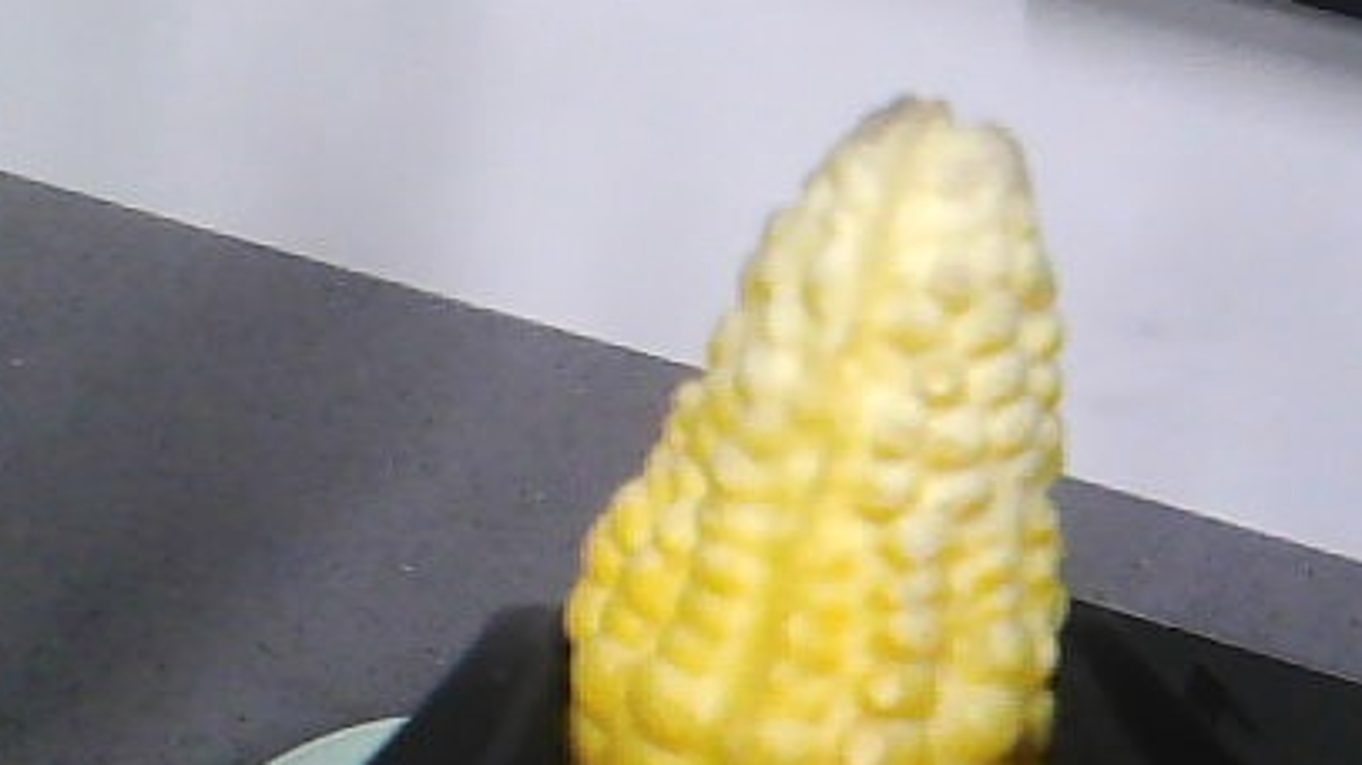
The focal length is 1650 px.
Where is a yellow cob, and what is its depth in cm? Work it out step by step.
Position in the image: (820, 602)
Opposite edges: (571, 629), (1054, 654)
Apparent size = √((1054 − 571)² + (654 − 629)²) = 484 px
Real size ≈ 3.3 cm
Depth = focal length × real size ÷ apparent size = 1650 × 3.3 ÷ 484 = 11.2 cm
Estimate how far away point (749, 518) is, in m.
0.107
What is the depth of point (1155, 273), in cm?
84.0
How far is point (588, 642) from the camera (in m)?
0.113
